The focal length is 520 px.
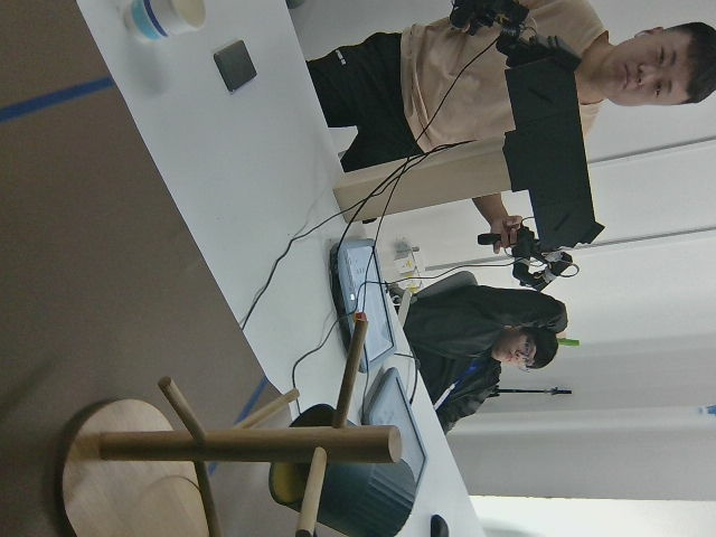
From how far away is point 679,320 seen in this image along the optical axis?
2637mm

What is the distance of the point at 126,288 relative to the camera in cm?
52.5

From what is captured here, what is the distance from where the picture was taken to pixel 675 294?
2.560m

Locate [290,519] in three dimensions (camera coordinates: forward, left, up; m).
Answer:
(0.713, 0.093, -0.340)

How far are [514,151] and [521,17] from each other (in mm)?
264

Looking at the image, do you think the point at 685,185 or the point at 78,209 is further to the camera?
the point at 685,185

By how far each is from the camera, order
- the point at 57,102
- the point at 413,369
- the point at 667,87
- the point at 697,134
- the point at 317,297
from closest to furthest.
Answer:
the point at 57,102 → the point at 317,297 → the point at 667,87 → the point at 413,369 → the point at 697,134

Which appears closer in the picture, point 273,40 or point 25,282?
point 25,282

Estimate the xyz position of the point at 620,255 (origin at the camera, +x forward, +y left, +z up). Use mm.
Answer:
(2516, -1266, 77)

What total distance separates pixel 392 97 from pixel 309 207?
52.7cm

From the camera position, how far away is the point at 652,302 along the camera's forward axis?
8.595 feet

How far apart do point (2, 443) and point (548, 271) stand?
113.0 centimetres

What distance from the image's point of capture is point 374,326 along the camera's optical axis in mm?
1258

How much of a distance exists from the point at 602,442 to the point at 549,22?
6.999 ft

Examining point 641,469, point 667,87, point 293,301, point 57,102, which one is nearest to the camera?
point 57,102

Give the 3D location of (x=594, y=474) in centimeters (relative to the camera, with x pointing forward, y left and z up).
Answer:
(257.8, -117.1, -101.0)

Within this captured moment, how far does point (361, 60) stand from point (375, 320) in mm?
718

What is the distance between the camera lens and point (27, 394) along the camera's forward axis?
1.379 ft

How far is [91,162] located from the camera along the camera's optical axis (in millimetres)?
508

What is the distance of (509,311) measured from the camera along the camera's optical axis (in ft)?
6.373

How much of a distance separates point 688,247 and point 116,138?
2.577 metres

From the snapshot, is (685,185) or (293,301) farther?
(685,185)

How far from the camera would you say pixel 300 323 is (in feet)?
3.316
